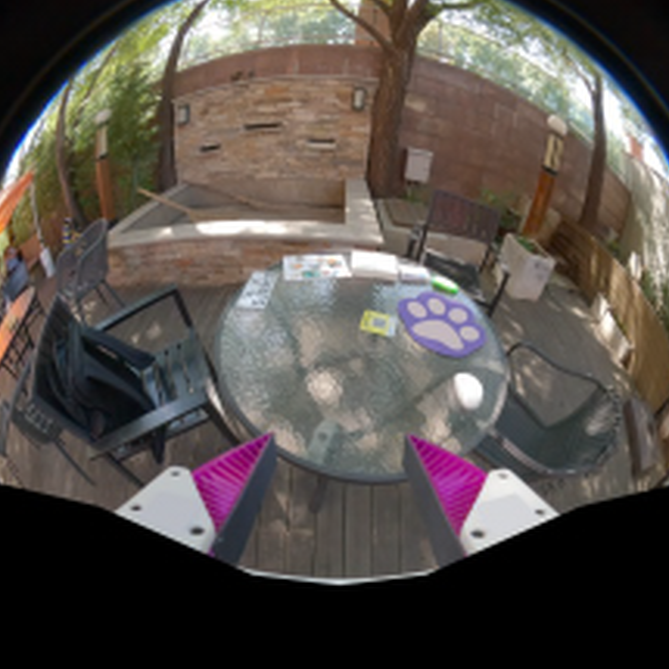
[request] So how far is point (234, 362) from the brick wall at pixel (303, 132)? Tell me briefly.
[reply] About 10.4 ft.
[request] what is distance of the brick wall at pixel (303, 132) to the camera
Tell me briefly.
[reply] Close to 8.4 ft.
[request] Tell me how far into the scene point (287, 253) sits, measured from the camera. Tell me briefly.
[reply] Around 5.8 ft.
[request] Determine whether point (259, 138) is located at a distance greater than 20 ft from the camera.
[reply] nope
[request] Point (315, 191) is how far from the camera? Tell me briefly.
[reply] 10.3 ft.
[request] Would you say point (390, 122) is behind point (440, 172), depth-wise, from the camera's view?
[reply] nope
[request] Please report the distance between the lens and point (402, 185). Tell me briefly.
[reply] It's 10.5 ft away.
